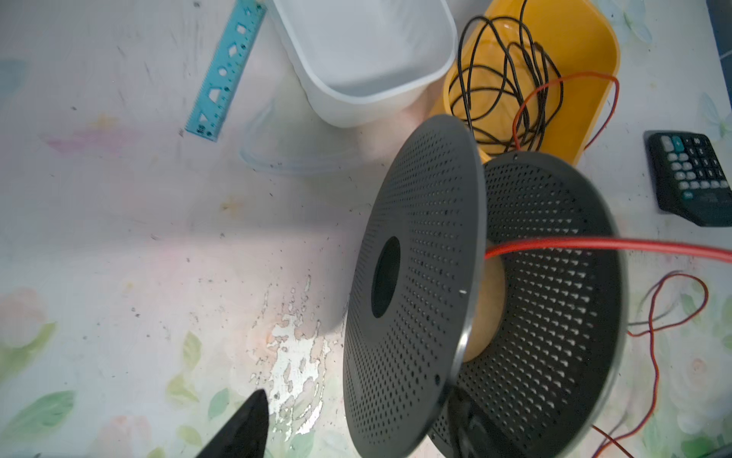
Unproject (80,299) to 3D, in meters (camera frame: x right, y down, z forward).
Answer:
(-0.246, 0.040, 0.229)

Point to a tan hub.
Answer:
[493, 302]

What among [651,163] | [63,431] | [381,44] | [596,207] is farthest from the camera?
[651,163]

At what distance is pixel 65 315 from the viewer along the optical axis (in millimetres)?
226

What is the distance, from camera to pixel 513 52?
0.343 m

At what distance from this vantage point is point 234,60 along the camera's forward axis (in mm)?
275

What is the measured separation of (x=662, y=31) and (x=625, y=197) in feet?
0.955

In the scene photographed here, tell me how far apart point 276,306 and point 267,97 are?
0.209 metres

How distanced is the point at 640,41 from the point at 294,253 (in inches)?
24.54

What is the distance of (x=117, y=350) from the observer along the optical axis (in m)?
0.231

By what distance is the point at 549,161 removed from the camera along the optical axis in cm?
15.4

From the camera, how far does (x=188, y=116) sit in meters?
0.261

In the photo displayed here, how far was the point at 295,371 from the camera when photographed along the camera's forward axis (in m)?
0.259

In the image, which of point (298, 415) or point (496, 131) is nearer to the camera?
point (298, 415)

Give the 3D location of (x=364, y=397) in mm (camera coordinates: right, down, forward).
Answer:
(5, 82, 154)

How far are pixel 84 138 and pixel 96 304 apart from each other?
146 millimetres

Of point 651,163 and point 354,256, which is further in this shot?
point 651,163

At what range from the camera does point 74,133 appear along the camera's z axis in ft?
0.787
